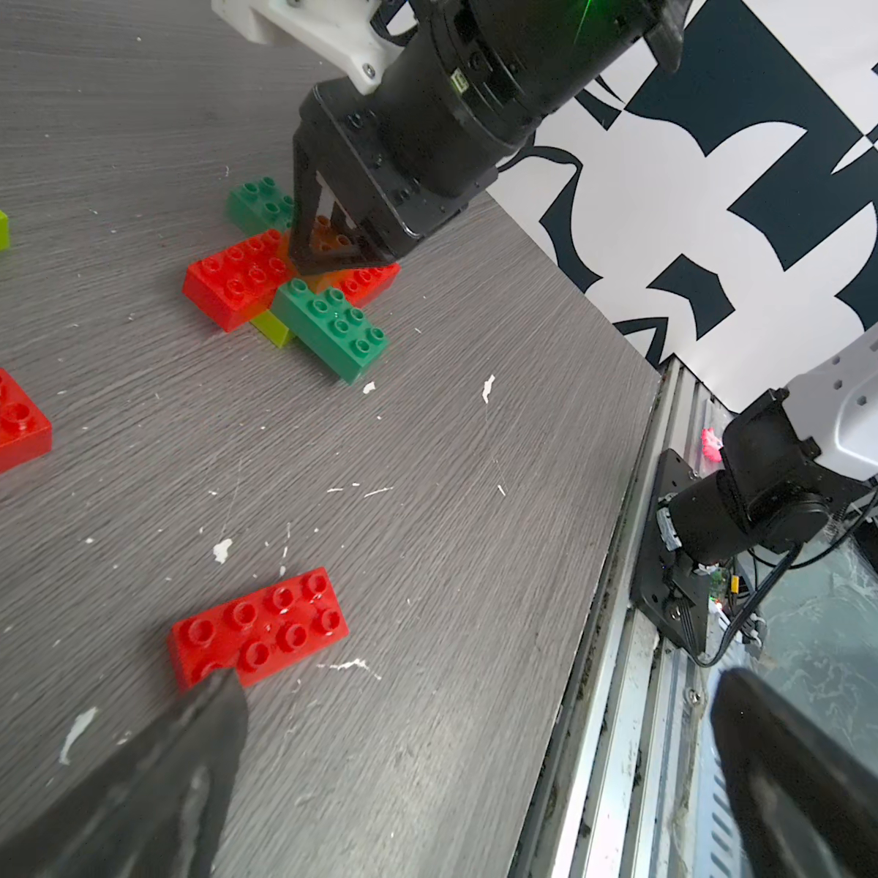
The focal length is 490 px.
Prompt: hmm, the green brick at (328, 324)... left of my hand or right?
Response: Left

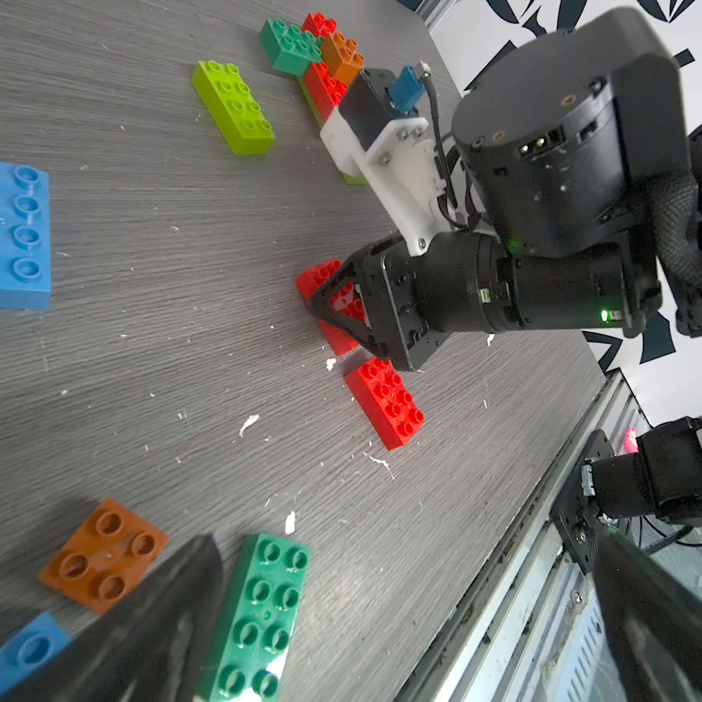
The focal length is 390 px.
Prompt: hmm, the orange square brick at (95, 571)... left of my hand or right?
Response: Left

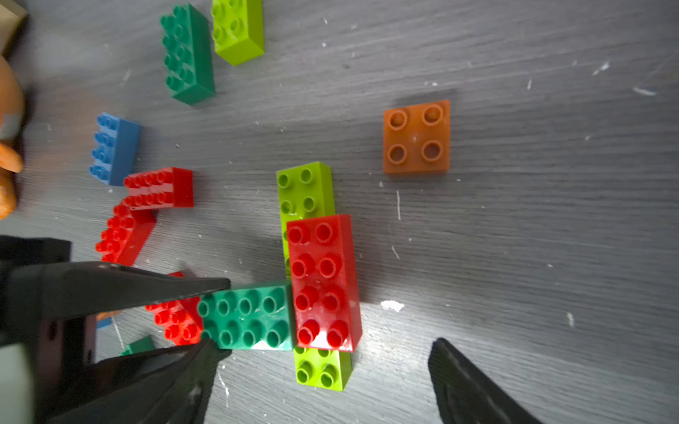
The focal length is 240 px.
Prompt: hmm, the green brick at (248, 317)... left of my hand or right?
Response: Left

